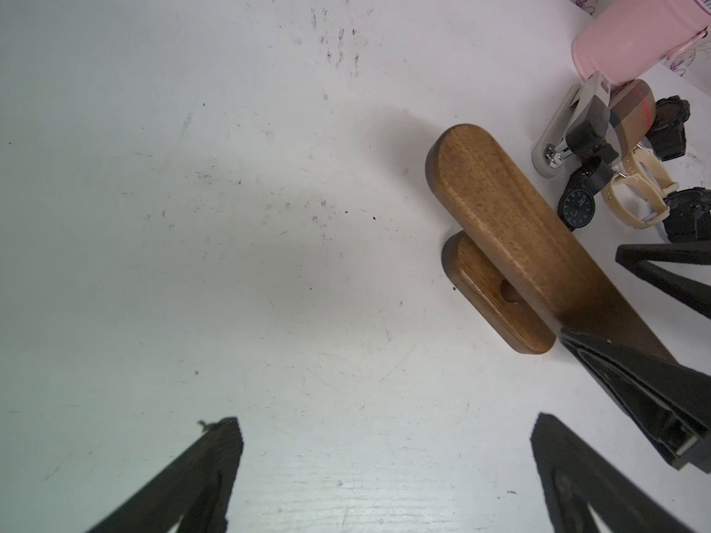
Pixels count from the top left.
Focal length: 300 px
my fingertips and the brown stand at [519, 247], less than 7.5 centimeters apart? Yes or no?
No
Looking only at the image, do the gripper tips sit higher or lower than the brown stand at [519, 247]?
Lower
